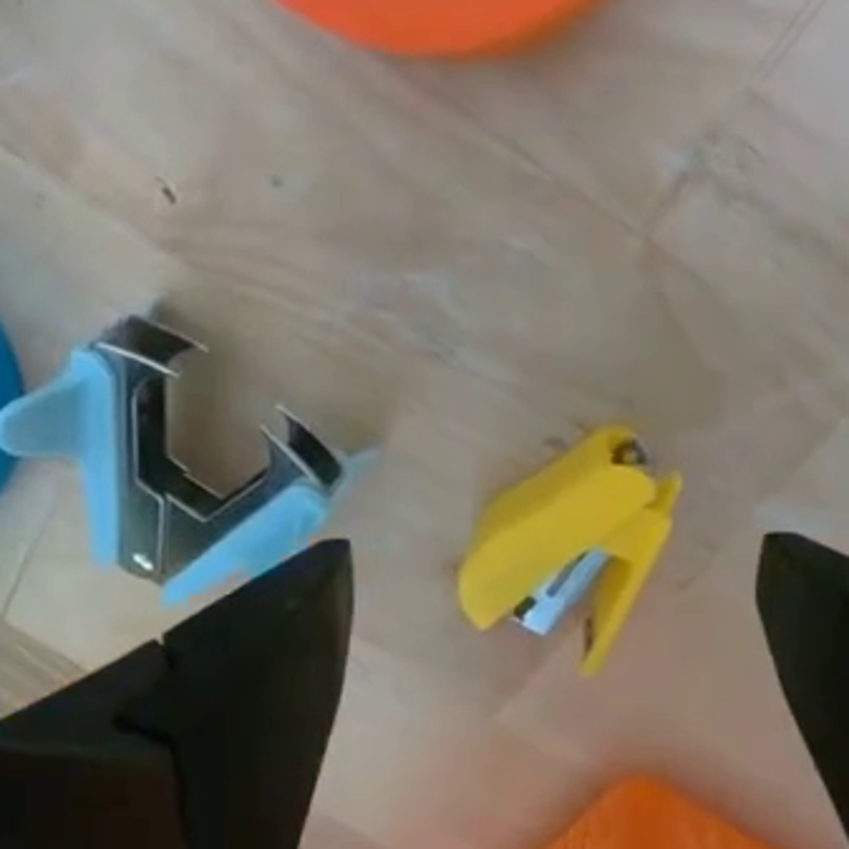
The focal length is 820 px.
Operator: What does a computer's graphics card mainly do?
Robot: A graphics card mainly produces the images that are shown on the screen.
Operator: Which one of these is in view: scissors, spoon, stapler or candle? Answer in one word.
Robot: Stapler
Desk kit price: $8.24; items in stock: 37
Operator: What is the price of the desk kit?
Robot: The desk kit costs $8.24.
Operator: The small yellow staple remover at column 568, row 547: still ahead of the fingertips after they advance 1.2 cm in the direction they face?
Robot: yes
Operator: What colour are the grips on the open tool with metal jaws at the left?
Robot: Light blue
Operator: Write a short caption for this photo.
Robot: Two small office tools lie on a wood-look surface in front of a robot gripper.
